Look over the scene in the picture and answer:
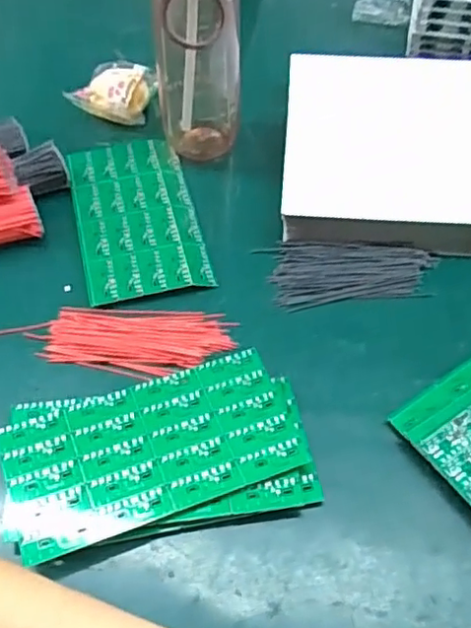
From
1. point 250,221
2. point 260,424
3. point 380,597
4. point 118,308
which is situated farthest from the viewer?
point 250,221

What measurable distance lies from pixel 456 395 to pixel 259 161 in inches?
11.45

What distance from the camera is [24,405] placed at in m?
0.431

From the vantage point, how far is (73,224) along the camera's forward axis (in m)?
0.571

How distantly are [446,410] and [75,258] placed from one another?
330 millimetres

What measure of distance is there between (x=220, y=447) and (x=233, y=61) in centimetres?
34.8

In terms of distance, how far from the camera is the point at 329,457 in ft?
1.374

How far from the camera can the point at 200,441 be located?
0.407 metres

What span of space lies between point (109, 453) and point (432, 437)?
219 mm

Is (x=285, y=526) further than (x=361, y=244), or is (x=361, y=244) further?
(x=361, y=244)

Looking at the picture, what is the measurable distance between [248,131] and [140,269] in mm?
200

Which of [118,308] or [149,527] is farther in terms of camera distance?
[118,308]

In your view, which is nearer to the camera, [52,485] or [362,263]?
[52,485]

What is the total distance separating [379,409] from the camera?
0.444 metres

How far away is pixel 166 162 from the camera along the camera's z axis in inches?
23.64

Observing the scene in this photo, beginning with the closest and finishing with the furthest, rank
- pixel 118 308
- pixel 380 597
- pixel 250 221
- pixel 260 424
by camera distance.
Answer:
pixel 380 597, pixel 260 424, pixel 118 308, pixel 250 221

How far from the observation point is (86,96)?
0.641 m

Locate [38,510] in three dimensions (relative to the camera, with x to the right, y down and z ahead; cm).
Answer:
(-12.6, 12.6, 37.7)

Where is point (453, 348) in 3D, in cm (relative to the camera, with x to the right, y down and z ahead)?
(17.0, 2.9, 47.7)

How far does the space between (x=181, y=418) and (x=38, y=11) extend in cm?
72.8

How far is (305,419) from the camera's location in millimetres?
442

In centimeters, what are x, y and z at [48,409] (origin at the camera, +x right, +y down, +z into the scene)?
(-13.2, 6.9, 42.7)

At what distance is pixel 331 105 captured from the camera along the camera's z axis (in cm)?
69.3
